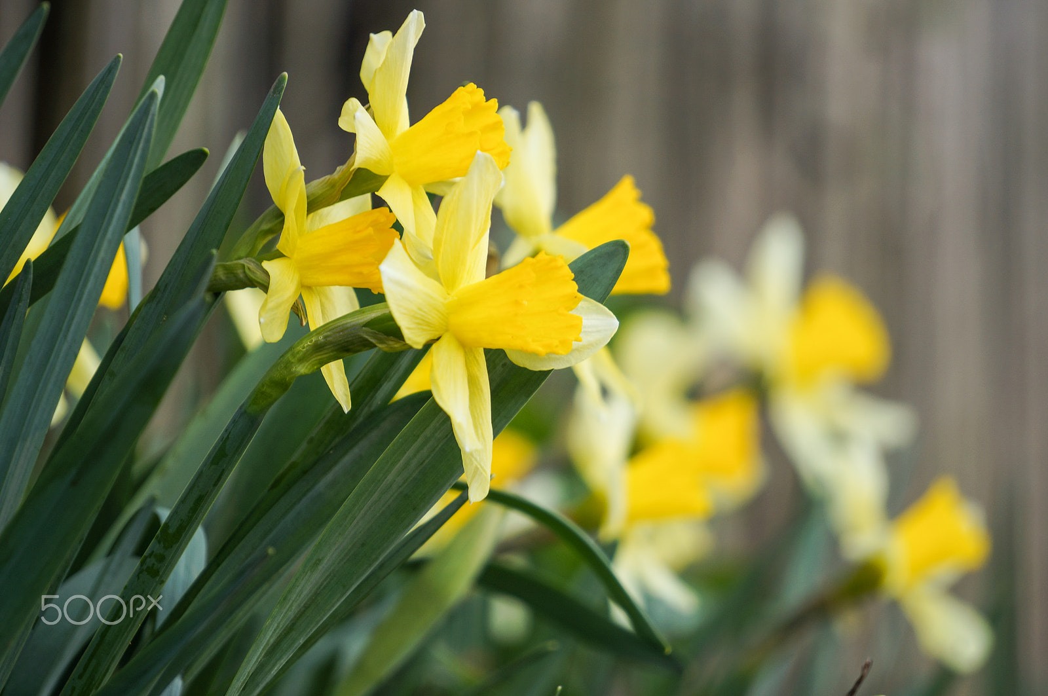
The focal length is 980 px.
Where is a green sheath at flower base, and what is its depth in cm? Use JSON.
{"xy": [327, 349], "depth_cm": 20.9}
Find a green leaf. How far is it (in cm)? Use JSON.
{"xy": [186, 260], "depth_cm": 21.6}
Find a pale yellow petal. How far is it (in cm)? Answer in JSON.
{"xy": [466, 408], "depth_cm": 20.9}
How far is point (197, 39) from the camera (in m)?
0.261
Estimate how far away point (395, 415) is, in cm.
23.0
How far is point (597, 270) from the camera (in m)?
0.237
